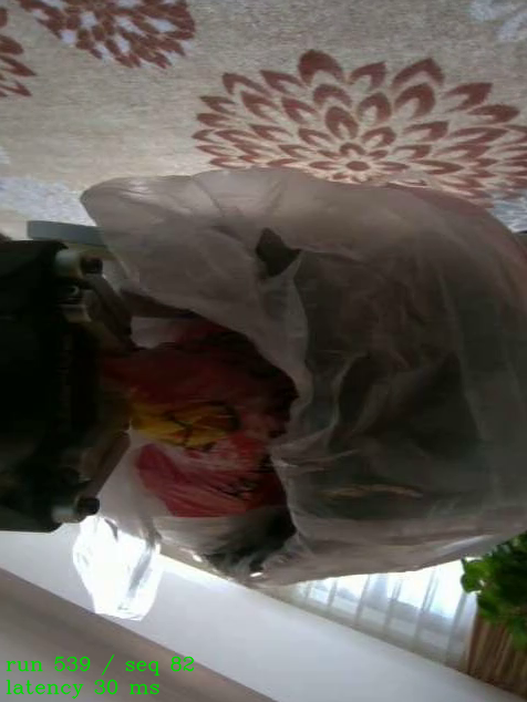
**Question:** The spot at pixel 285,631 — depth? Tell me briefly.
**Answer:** I'd say 2.50 metres.

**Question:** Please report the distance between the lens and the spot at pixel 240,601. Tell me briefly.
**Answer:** Estimated at 2.73 metres.

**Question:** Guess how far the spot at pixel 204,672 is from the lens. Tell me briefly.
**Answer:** 2.04 metres or so.

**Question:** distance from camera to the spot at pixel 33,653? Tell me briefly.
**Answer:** 2.13 metres.

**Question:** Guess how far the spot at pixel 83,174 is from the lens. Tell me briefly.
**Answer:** Estimated at 1.11 metres.

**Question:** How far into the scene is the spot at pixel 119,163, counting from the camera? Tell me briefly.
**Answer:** The spot at pixel 119,163 sits about 0.99 metres away.

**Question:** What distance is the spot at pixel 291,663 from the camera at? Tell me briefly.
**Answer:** Looks like 2.22 metres.

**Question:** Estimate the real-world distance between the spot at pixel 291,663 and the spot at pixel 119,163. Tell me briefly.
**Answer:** ~2.81 metres

